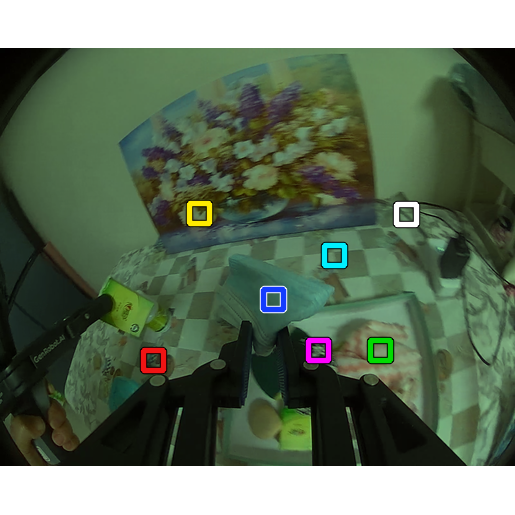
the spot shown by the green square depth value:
21cm
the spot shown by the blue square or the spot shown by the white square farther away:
the spot shown by the white square
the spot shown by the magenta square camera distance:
22cm
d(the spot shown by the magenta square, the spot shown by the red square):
35cm
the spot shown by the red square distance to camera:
36cm
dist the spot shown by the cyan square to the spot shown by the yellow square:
34cm
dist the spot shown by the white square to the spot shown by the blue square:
46cm
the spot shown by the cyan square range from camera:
37cm
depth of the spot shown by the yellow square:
47cm
